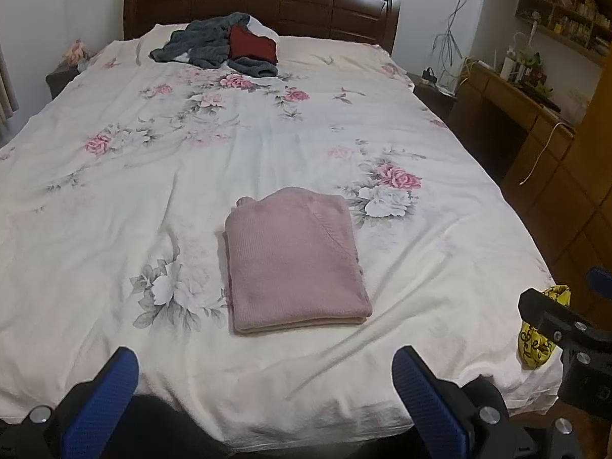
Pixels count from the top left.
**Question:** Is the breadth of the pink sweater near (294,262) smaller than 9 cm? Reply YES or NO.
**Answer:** NO.

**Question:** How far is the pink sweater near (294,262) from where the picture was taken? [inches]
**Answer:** Estimated at 19.0 in.

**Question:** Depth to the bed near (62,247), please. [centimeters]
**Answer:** Roughly 49.6 cm from the viewpoint.

